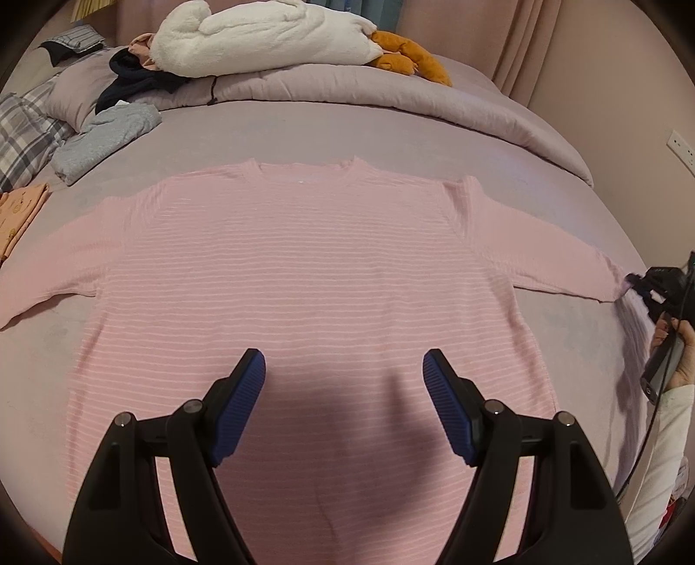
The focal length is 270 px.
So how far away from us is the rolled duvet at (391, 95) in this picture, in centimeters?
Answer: Estimated at 43.2cm.
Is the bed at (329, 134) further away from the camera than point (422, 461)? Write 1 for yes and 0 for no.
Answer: 1
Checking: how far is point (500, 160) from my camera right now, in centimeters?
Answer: It's roughly 41.6cm from the lens.
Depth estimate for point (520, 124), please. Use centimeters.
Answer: It's roughly 45.6cm from the lens.
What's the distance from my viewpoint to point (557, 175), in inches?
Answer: Looks like 18.5in.
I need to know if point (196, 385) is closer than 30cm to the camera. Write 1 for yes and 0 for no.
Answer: 1
